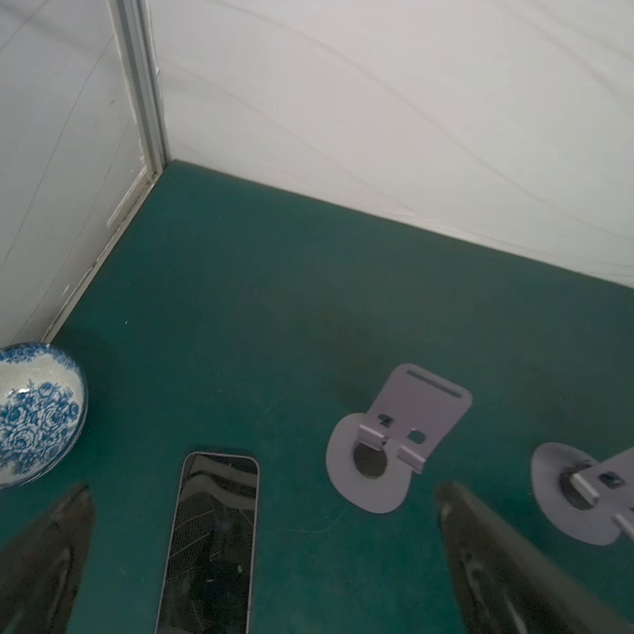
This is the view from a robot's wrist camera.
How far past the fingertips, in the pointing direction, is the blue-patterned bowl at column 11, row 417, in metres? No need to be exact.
About 0.20 m, forward only.
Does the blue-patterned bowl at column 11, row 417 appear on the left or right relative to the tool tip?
Pretty sure it's left.
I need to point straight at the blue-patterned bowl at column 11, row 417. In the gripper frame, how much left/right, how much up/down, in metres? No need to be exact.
Shift 0.24 m to the left and 0.15 m down.
